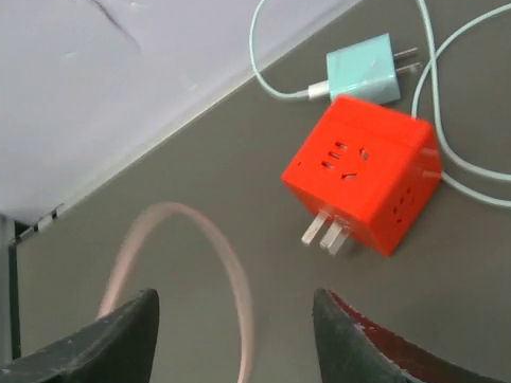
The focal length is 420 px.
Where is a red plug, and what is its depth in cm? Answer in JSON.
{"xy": [365, 171], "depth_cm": 20.5}
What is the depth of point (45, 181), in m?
0.471
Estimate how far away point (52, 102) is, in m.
0.395
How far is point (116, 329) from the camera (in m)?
0.103
